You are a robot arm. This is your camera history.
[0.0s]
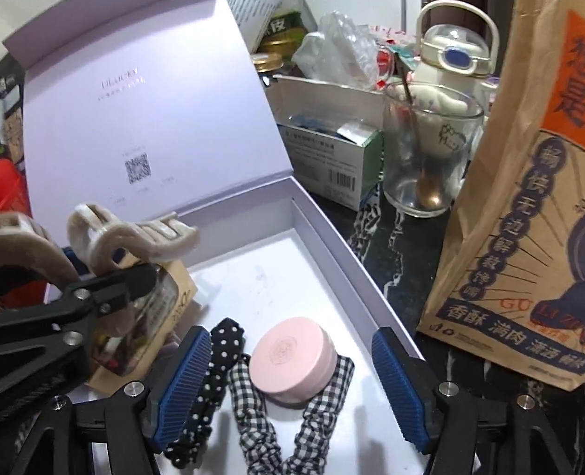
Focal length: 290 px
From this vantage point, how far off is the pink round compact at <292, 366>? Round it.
14 centimetres.
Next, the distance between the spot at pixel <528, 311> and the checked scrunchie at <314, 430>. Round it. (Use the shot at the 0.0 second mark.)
13 centimetres.
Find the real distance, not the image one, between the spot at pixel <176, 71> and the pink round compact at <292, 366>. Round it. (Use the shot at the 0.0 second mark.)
23 centimetres.
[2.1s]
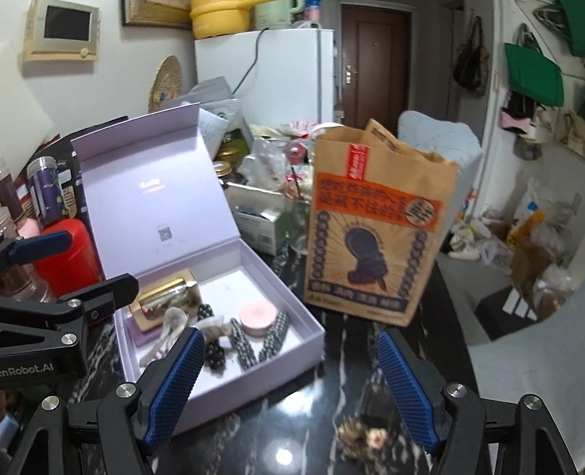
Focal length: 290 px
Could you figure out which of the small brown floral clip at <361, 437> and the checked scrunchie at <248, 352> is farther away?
The checked scrunchie.
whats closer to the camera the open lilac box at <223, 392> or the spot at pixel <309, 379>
The open lilac box at <223, 392>.
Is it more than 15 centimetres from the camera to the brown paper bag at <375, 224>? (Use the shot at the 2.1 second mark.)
Yes.
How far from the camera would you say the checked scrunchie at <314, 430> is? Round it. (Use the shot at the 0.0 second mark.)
12 centimetres.
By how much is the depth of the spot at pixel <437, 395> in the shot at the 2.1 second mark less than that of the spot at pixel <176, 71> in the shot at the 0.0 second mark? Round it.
13 centimetres.
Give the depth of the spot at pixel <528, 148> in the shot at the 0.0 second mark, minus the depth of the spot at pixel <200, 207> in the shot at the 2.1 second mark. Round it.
-36 centimetres.
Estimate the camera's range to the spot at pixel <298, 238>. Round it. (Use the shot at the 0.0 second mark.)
24 centimetres.
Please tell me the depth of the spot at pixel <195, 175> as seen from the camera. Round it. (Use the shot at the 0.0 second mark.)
20 centimetres.
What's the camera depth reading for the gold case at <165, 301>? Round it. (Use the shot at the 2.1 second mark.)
34 centimetres.
